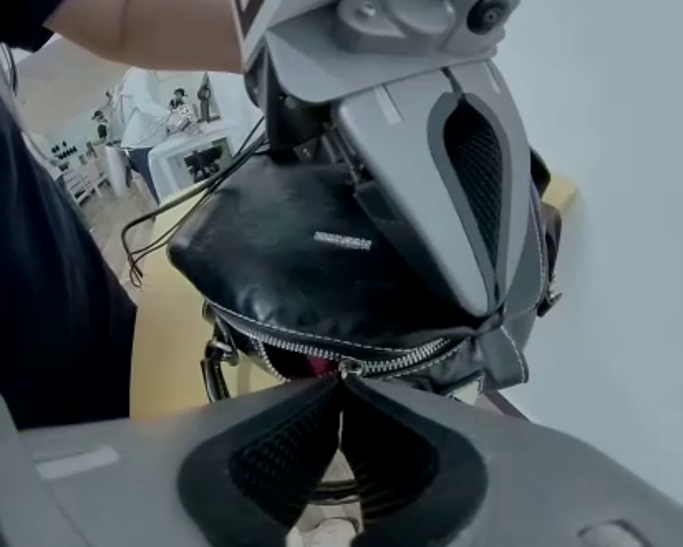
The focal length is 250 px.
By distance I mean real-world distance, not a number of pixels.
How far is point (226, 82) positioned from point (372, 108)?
254.4 centimetres

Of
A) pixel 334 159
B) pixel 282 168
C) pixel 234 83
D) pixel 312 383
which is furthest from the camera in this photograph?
pixel 234 83

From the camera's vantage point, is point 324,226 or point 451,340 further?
point 324,226

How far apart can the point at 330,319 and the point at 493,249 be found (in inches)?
3.33

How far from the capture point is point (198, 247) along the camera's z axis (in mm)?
142

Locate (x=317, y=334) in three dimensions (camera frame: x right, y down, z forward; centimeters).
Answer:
(-1.0, 2.6, 10.6)

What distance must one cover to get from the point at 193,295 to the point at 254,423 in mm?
231

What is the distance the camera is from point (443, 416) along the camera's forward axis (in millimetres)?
57

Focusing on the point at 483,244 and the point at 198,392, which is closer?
the point at 483,244

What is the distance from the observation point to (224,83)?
70.56 inches

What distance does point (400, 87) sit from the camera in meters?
0.089

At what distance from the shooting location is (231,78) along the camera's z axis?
1676mm

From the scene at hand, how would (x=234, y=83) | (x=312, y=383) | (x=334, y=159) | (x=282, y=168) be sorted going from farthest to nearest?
(x=234, y=83) → (x=282, y=168) → (x=334, y=159) → (x=312, y=383)

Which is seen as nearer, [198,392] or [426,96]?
[426,96]

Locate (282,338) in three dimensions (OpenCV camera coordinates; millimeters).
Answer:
(-26, 29, 109)

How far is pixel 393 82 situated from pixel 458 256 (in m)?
0.080

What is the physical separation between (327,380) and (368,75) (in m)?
0.116

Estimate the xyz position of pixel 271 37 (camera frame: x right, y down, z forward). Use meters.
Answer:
(-0.026, -0.085, 0.067)

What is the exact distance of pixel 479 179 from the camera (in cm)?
11.3

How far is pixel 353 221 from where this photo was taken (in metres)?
0.148

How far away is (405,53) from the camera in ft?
0.273

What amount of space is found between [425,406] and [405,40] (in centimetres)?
13.0

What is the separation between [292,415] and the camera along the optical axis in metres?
0.063
